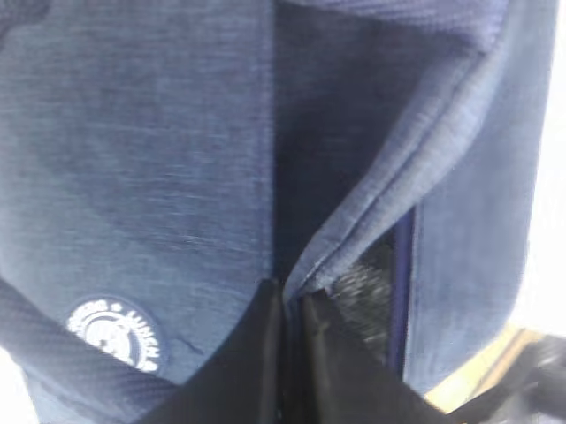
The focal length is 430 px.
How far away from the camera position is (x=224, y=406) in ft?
0.212

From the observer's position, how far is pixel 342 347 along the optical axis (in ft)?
0.277

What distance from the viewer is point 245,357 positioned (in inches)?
3.15

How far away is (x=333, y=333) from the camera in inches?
3.52

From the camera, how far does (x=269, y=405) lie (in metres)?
0.066

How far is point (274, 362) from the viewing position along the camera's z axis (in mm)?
82

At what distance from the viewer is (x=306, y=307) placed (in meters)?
0.101
